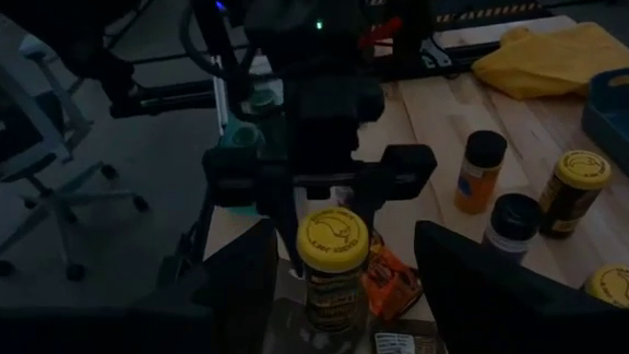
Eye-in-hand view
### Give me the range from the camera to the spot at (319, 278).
23.9 cm

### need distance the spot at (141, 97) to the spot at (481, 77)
69.8 cm

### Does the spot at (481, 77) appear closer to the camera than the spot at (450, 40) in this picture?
Yes

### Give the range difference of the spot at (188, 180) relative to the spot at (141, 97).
107.9 cm

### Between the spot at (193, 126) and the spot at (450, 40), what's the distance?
173.4 cm

